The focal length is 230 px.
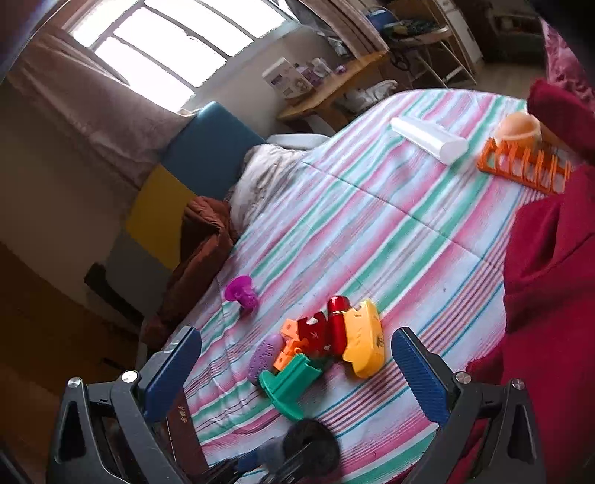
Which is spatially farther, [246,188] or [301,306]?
[246,188]

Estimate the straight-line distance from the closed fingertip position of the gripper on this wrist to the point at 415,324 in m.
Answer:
0.12

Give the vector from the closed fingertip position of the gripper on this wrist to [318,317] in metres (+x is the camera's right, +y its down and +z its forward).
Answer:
(0.023, 0.023, 0.110)

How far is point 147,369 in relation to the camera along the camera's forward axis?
0.223 feet

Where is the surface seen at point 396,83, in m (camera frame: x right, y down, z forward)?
(0.382, -0.671, 0.612)

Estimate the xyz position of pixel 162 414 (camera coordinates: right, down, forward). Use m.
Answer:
(-0.050, 0.058, 0.061)

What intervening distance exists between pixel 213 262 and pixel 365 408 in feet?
1.41

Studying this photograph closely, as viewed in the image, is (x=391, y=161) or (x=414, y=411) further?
(x=391, y=161)

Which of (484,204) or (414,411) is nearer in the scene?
(414,411)

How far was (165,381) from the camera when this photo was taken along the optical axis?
0.224ft

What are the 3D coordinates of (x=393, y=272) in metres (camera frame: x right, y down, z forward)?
(0.102, 0.012, 0.225)

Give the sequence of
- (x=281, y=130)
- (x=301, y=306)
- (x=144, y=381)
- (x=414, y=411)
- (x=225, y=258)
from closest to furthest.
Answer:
(x=144, y=381)
(x=414, y=411)
(x=301, y=306)
(x=225, y=258)
(x=281, y=130)

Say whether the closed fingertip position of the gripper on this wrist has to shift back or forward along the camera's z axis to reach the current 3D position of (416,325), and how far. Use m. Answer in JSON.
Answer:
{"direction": "forward", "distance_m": 0.050}

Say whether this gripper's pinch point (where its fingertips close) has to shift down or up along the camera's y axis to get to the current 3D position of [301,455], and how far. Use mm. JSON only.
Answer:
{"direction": "down", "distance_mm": 113}

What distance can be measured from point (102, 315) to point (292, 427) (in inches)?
72.51

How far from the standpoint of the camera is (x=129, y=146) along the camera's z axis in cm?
74.4

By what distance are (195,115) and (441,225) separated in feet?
3.48

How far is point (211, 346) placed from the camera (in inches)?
15.40

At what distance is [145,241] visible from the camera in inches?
36.75

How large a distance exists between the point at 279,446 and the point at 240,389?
6.25 inches

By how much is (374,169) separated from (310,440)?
0.36 m

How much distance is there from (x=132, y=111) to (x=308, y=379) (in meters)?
1.14

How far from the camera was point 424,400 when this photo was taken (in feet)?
0.22

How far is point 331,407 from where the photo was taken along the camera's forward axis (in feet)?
0.62

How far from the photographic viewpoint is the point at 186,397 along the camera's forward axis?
361mm

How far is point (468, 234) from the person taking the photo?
179 mm

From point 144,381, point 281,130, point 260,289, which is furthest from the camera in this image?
point 281,130
